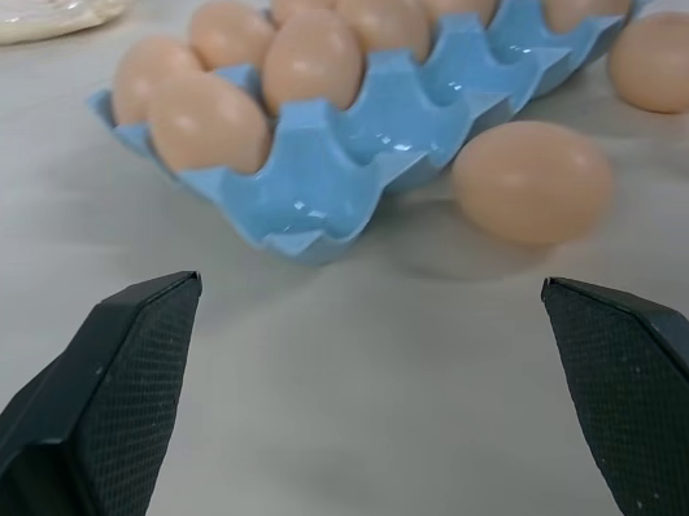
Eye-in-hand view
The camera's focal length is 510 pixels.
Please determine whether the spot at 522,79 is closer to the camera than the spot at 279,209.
No
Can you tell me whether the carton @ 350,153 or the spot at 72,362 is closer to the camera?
The spot at 72,362
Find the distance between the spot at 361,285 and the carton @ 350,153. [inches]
2.1 in
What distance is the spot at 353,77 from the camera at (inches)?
7.8 in
